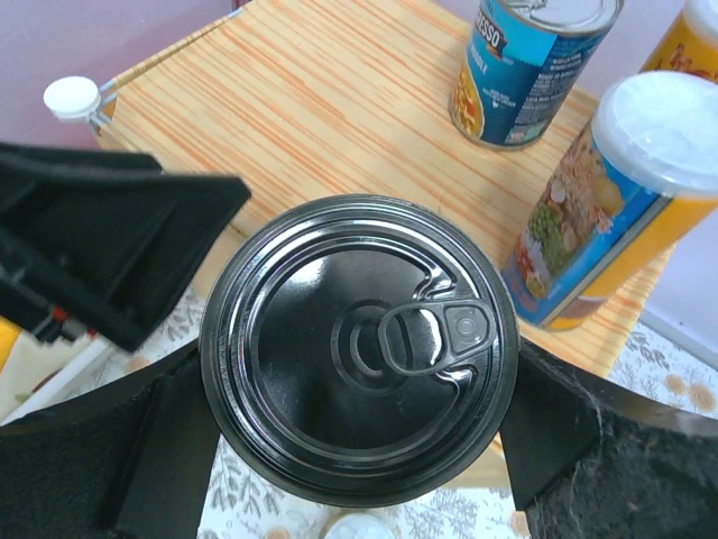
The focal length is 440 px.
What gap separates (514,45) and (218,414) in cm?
27.2

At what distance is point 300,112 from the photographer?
0.340m

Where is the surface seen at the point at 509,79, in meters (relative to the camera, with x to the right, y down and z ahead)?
(0.097, -0.129, 0.288)

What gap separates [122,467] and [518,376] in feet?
0.290

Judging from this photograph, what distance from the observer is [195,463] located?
0.362 ft

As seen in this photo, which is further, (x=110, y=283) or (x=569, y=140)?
(x=569, y=140)

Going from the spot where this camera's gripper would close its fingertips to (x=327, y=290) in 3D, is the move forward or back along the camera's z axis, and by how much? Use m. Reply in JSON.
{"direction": "back", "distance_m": 0.040}

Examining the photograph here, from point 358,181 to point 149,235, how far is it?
0.180 metres

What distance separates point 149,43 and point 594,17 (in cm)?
57.1

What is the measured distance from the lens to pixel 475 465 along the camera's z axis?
0.962 ft

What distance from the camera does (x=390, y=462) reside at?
107mm

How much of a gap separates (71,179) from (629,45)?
50.7 cm

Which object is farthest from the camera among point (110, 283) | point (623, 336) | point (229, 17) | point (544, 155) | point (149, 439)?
point (229, 17)

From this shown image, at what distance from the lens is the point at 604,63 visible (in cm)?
46.0

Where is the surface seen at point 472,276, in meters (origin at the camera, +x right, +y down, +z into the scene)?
(0.028, 0.001, 0.111)

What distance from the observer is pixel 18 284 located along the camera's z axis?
0.429 feet

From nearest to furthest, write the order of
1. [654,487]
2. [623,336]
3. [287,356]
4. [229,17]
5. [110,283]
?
[654,487], [287,356], [110,283], [623,336], [229,17]

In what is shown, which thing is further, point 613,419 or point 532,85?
point 532,85

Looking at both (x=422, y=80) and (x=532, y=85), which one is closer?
(x=532, y=85)

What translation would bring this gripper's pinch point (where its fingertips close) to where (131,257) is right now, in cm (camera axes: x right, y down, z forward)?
(-8.3, -2.5, 0.9)

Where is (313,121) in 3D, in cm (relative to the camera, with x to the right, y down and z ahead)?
(-3.8, -11.8, 33.8)

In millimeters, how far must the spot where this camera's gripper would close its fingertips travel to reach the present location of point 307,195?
178

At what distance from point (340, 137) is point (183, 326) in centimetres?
35.3

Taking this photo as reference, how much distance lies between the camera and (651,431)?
59 millimetres

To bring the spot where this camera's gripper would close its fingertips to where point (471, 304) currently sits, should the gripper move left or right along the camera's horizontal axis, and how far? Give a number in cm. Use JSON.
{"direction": "right", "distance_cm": 2.7}

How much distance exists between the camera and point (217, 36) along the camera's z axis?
0.363 metres

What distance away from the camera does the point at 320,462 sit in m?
0.107
